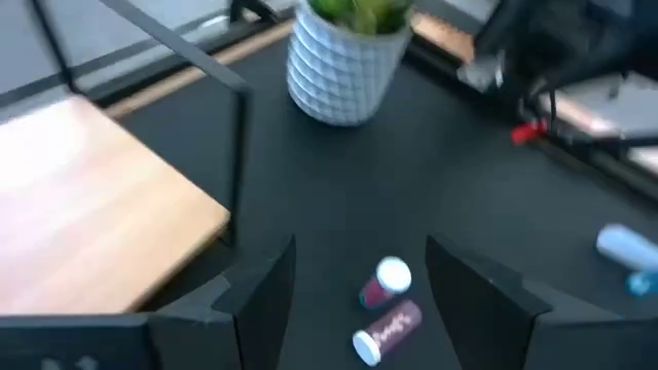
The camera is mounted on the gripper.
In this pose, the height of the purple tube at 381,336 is two centimetres.
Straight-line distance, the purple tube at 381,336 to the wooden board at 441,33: fifty-eight centimetres.
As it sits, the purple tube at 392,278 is six centimetres tall.
